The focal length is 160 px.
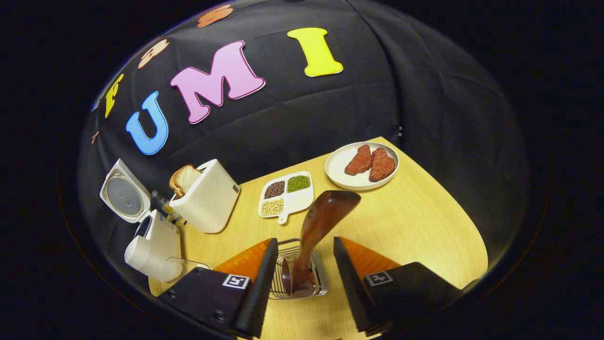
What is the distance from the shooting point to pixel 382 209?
0.247 m

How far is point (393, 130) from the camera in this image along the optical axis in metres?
0.610

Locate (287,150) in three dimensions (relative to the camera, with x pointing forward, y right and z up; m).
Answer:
(0.609, -0.064, 0.103)

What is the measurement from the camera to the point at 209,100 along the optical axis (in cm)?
43.9

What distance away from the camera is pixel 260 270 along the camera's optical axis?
0.082m

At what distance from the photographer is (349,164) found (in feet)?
1.206

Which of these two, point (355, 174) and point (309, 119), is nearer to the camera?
point (355, 174)

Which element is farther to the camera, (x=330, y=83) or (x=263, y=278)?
(x=330, y=83)

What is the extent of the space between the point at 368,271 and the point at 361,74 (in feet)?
2.204

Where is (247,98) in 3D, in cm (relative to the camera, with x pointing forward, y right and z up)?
(46.7, -20.2, 30.8)

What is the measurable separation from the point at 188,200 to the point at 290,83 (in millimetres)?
528

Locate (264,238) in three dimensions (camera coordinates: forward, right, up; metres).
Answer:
(0.297, -0.084, -0.161)

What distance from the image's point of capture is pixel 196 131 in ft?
1.637

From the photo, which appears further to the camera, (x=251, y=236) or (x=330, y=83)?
(x=330, y=83)

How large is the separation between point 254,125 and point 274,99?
0.134m

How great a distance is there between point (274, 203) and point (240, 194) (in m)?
0.191

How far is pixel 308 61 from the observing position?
408mm

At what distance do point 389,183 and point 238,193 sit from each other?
0.454m

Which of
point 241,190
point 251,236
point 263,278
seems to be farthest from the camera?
point 241,190

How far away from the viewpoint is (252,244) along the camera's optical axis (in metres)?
0.291

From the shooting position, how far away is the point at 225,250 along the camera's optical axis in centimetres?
29.7

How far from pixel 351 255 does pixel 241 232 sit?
320 mm

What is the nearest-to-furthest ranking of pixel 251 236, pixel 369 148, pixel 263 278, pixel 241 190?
pixel 263 278, pixel 251 236, pixel 369 148, pixel 241 190
